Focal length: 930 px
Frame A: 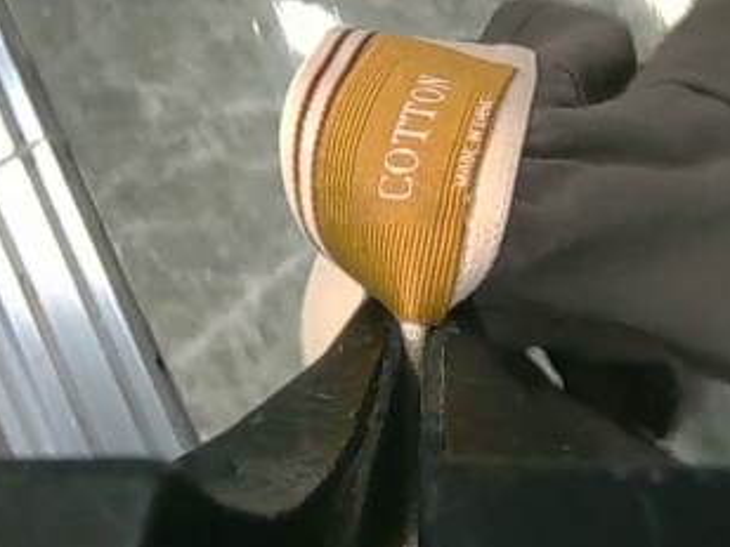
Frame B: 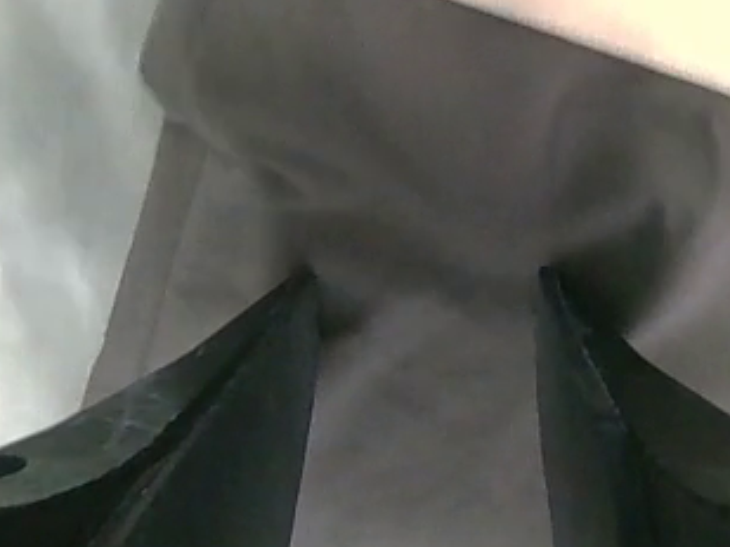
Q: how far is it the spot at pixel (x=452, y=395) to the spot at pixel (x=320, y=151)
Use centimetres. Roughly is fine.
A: 5 centimeters
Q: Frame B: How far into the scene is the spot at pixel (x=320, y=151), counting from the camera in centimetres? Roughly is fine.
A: 14 centimeters
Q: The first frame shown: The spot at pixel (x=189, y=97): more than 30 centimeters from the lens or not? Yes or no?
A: Yes
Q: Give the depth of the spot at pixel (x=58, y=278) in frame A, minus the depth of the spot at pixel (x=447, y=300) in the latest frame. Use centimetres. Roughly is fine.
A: 33 centimeters
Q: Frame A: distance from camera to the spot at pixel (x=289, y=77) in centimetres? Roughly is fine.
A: 44 centimeters
